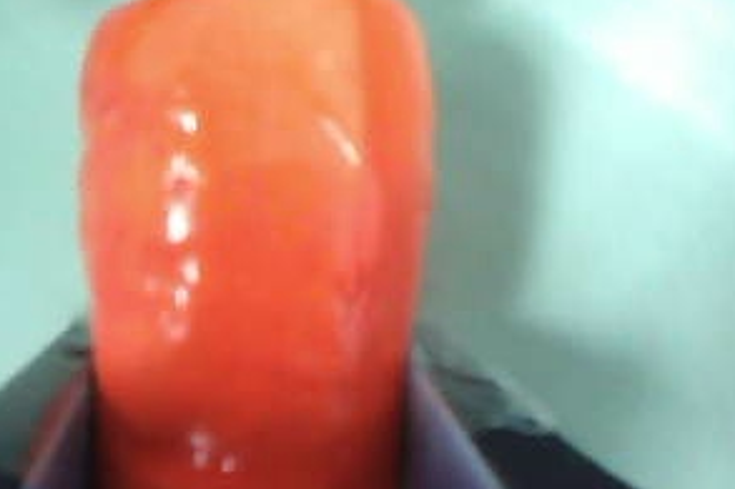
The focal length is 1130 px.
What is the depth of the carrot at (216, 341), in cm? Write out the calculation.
Actual size ~ 3.2 cm
Edges: (94, 341), (407, 341)
Size in pixels = 407 - 94 = 313 px
Distance = focal length * actual size / size in pixels = 1130 * 3.2 / 313 = 11.6 cm
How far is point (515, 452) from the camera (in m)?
0.10
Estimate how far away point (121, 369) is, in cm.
11.0
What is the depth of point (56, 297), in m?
0.16
